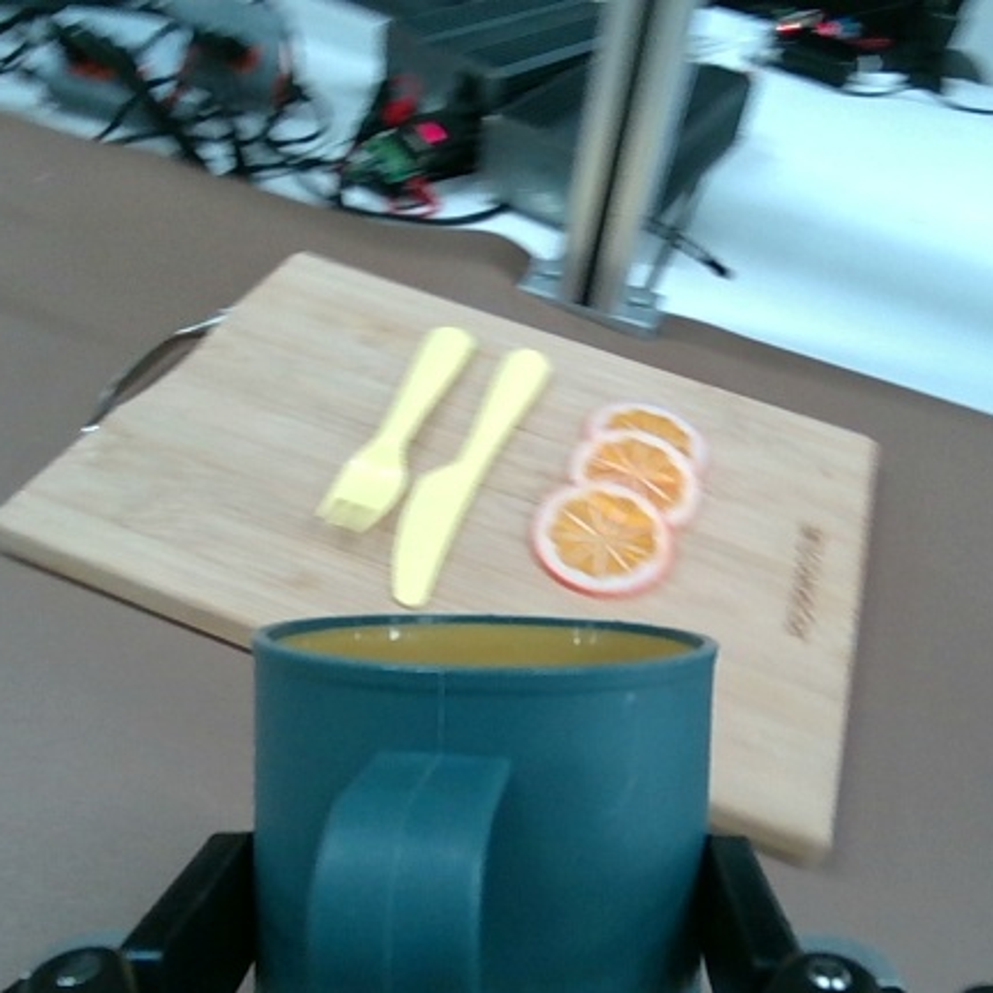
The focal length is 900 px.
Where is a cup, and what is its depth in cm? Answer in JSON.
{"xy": [484, 782], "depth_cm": 11.1}
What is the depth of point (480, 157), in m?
0.635
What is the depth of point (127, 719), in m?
0.305
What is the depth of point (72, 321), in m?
0.450
